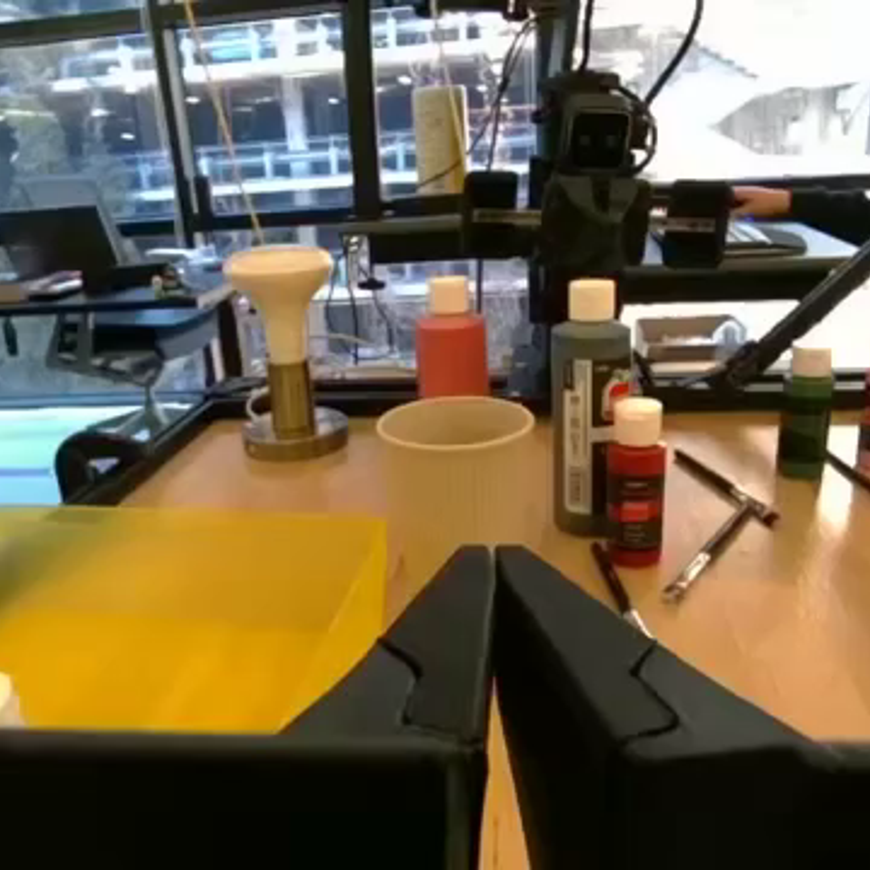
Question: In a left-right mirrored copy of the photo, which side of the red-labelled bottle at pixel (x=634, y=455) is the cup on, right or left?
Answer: right

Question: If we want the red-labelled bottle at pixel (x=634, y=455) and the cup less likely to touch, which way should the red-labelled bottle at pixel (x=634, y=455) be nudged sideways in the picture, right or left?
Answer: right

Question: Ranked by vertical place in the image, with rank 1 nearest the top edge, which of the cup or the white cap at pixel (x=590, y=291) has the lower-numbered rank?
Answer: the white cap

